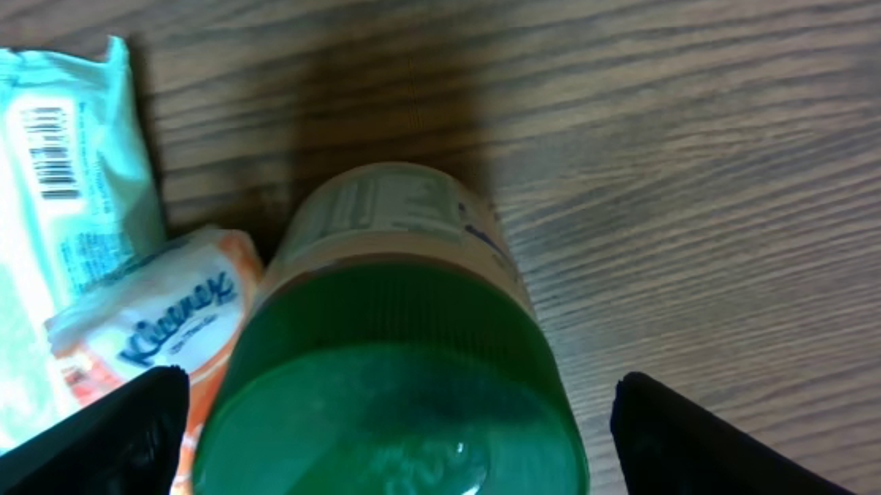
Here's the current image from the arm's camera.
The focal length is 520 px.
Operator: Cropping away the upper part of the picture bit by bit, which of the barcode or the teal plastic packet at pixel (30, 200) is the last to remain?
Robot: The teal plastic packet.
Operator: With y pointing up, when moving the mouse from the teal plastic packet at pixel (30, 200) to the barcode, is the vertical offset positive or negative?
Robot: Positive.
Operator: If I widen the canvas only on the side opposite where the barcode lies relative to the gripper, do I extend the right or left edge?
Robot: Right.
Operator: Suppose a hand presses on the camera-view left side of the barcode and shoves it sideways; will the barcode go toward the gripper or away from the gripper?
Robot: Toward the gripper.
